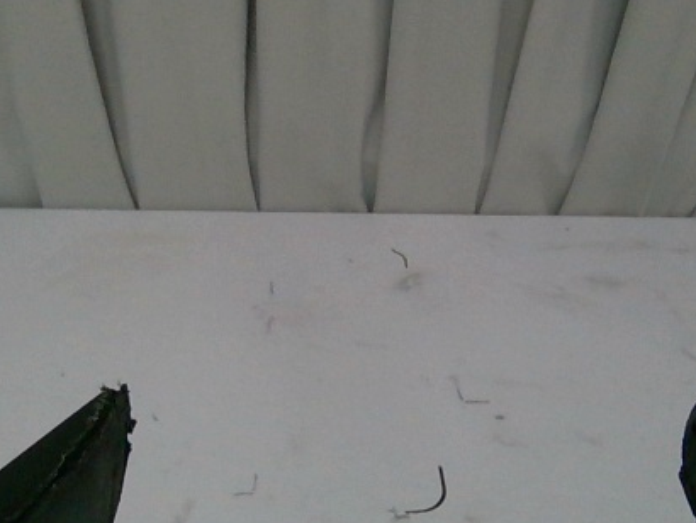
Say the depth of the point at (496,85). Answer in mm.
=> It's 616 mm away.
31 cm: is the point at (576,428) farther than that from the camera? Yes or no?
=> yes
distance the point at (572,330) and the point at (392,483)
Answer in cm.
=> Around 21.9 cm.
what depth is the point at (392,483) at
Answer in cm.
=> It's about 41.0 cm away.
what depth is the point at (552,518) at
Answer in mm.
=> Roughly 392 mm.
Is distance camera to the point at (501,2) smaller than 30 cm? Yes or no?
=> no
